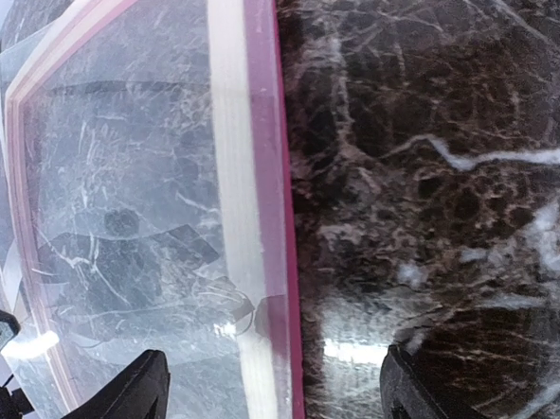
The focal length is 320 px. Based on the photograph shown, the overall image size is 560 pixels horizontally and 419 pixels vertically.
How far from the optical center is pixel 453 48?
0.074 metres

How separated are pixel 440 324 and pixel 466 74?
73mm

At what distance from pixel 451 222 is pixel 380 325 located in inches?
1.59

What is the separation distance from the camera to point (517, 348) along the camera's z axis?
74mm

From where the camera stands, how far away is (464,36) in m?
0.071

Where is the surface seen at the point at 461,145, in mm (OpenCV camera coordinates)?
(50, -17, 78)

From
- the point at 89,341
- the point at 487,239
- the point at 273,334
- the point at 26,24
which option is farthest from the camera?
the point at 26,24

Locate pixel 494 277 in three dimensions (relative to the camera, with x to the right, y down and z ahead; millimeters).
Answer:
(61, 19, 77)

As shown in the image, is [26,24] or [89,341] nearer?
[89,341]

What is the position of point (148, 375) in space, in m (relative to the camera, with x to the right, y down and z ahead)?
(-0.038, 0.048, 0.081)

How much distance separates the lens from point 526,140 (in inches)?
2.68

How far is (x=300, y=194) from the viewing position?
0.349 ft

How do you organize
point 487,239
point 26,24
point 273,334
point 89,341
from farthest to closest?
point 26,24
point 89,341
point 273,334
point 487,239

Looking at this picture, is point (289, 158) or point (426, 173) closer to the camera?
point (426, 173)

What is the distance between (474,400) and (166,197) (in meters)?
0.149

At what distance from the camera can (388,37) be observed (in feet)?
0.272

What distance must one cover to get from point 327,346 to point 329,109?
82 millimetres

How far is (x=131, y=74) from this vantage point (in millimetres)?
146

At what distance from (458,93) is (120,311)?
0.687 ft

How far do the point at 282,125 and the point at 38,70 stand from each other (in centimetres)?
25.4

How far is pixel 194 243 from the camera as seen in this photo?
136 millimetres

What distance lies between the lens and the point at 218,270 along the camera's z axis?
131 millimetres
